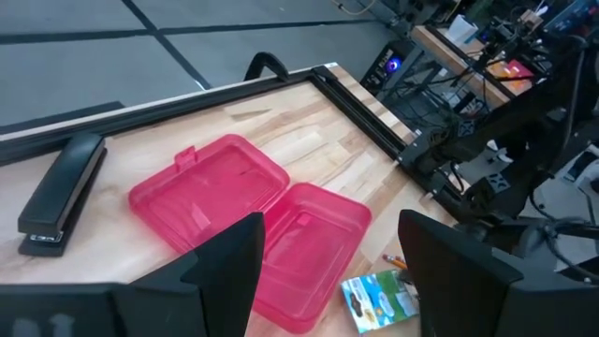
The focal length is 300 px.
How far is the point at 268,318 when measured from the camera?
37.0cm

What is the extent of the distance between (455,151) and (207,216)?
52.1cm

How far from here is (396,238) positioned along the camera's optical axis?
574mm

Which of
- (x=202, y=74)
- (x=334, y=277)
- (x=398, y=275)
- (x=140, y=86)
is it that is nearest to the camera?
(x=334, y=277)

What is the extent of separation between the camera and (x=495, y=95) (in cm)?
164.9

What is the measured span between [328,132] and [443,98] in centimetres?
309.6

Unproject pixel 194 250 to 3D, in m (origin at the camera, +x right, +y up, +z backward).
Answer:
(-0.027, -0.019, -0.075)

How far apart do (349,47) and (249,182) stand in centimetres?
331.9

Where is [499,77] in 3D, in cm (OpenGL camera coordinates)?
(117.3, 56.4, -178.7)

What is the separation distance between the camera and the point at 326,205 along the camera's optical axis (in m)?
0.503

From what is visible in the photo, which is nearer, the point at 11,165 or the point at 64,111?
the point at 11,165

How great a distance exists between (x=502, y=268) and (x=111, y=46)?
219.1 centimetres

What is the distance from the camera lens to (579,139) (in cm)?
41.8

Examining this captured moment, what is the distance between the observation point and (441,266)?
0.079 meters

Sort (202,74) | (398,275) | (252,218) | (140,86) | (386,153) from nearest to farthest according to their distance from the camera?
(252,218), (398,275), (386,153), (140,86), (202,74)

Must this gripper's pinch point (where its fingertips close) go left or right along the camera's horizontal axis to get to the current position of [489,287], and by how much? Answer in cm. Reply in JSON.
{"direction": "right", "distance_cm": 2.8}

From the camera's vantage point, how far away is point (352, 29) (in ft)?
12.696

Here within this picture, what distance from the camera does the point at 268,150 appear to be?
566 mm

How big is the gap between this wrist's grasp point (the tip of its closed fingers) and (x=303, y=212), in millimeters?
395

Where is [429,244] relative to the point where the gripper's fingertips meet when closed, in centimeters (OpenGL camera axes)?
(2.5, -0.1, 2.5)

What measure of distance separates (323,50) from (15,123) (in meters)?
2.527

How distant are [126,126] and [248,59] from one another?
6.732 ft

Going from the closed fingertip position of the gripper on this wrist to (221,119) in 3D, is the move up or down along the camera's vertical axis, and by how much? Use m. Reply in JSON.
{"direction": "up", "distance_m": 0.116}

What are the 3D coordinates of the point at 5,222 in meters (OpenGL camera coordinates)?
(-0.314, -0.053, -0.317)

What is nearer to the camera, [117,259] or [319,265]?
[117,259]

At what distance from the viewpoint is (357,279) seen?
45.8 cm

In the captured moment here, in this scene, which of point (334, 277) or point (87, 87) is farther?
point (87, 87)
